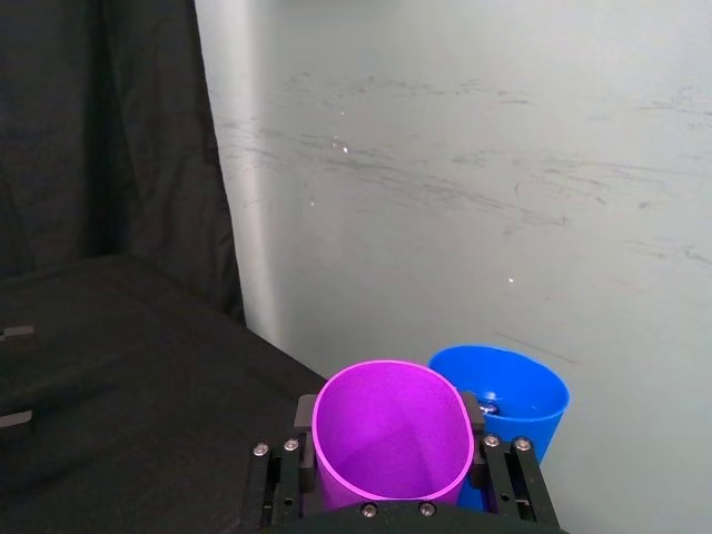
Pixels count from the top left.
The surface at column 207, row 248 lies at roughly 89.9 cm from the camera.
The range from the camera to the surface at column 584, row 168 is 50.7 cm.
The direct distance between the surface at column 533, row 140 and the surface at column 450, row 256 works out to 20.7 cm.
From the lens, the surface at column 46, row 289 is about 64.7 cm away.
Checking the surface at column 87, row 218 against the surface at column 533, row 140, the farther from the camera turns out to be the surface at column 87, row 218.
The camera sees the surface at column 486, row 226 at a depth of 61.5 cm.
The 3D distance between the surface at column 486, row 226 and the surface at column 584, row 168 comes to 14.7 cm.
